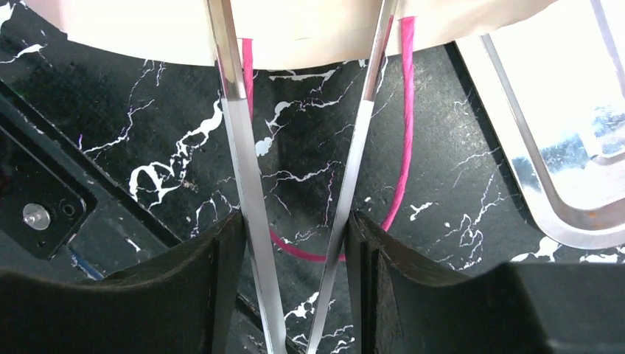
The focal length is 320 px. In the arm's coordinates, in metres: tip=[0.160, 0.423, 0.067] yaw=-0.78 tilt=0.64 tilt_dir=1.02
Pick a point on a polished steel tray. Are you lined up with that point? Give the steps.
Polished steel tray: pixel (545, 64)
Where the gripper would land, going straight down: (310, 188)
Offset right in the image: about 0.120 m
Offset up in the image: about 0.071 m
Image right, in the arm's axes = (cos(yaw), sin(yaw)) = (cos(-0.78), sin(-0.78)) = (0.711, -0.703)
Image up, in the arm's axes = (-sin(yaw), cos(yaw)) = (0.703, 0.711)
Move = offset right * image right + offset up * image up = 0.120 * (0.711, -0.703) + 0.071 * (0.703, 0.711) = (0.135, -0.034) m
Target = tip + move = (0.160, 0.423) + (0.135, -0.034) = (0.295, 0.389) m
Length of the move = sqrt(0.135^2 + (-0.034)^2) = 0.139 m
Lined up (within 0.02 m)? 0.139 >= 0.02, so no
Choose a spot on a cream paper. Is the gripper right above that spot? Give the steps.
Cream paper: pixel (309, 33)
Where the gripper would land, going straight down: (310, 188)
Offset right in the image: about 0.001 m
Offset up in the image: about 0.086 m
Image right, in the arm's axes = (cos(yaw), sin(yaw)) = (cos(-0.78), sin(-0.78)) = (0.711, -0.703)
Image up, in the arm's axes = (-sin(yaw), cos(yaw)) = (0.703, 0.711)
Move = offset right * image right + offset up * image up = 0.001 * (0.711, -0.703) + 0.086 * (0.703, 0.711) = (0.061, 0.060) m
Target = tip + move = (0.160, 0.423) + (0.061, 0.060) = (0.221, 0.483) m
Length of the move = sqrt(0.061^2 + 0.060^2) = 0.086 m
Lined up (within 0.02 m)? 0.086 >= 0.02, so no
